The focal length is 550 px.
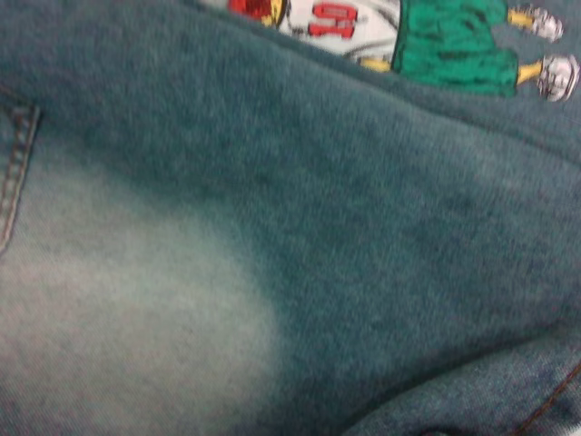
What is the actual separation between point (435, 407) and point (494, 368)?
0.028 meters

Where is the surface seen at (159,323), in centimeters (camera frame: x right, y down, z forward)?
(-5.4, 4.1, 21.5)

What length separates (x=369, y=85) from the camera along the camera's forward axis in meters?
0.243

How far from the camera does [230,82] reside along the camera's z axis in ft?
0.739

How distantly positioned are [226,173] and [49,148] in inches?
2.92

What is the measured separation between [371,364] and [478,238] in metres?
0.067

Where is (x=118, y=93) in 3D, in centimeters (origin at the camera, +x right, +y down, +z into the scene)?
(-7.2, -5.1, 22.5)

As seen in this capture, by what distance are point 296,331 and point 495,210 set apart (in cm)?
9.4

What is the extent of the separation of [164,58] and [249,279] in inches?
3.77

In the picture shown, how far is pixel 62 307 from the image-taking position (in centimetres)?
21.6

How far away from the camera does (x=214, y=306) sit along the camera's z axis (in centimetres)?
21.8

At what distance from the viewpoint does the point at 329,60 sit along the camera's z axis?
9.68 inches

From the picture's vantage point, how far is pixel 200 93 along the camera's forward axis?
0.225 metres

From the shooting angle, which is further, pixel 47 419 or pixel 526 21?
pixel 526 21

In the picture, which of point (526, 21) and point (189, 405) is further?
point (526, 21)

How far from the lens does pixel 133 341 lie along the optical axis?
8.40 inches

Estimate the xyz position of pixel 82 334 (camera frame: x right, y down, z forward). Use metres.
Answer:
(-0.082, 0.044, 0.213)

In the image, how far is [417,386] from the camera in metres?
0.213

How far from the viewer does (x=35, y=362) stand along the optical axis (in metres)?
0.210

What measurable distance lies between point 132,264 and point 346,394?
0.098 m
